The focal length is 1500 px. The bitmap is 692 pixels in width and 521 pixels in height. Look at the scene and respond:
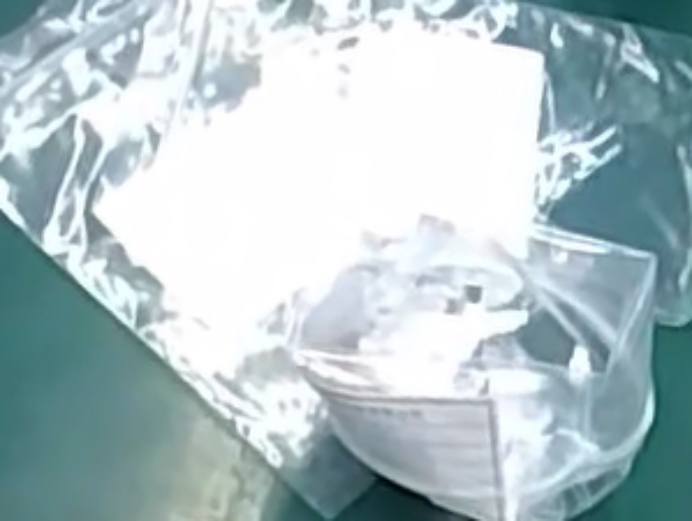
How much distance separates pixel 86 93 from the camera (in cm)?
38.6

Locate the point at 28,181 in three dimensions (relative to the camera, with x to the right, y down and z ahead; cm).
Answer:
(-7.9, -2.0, 37.2)

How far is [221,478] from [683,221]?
13.6cm

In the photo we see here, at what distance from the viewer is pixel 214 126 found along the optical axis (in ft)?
1.233

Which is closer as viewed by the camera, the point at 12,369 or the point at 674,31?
the point at 12,369

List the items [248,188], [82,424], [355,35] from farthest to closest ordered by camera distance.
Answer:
[355,35] > [248,188] > [82,424]

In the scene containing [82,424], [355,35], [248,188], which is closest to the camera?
[82,424]

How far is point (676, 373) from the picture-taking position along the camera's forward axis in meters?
0.366

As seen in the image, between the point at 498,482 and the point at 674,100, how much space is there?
0.152 m

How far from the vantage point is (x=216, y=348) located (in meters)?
0.347

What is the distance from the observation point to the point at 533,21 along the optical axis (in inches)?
16.27

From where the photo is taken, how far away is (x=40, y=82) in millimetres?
384

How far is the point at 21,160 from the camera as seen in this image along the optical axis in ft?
1.230

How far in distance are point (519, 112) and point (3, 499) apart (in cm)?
16.7

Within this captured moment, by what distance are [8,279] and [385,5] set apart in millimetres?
132

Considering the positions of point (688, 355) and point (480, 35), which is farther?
point (480, 35)

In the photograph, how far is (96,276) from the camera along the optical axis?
1.164 feet

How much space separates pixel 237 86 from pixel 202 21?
28mm

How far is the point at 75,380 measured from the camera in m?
0.341

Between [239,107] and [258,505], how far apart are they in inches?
4.16

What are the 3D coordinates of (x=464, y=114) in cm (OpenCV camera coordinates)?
(3.1, -3.8, 39.3)

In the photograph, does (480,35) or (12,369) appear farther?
(480,35)

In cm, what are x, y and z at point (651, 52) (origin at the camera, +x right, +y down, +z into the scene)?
(8.4, -5.8, 41.7)
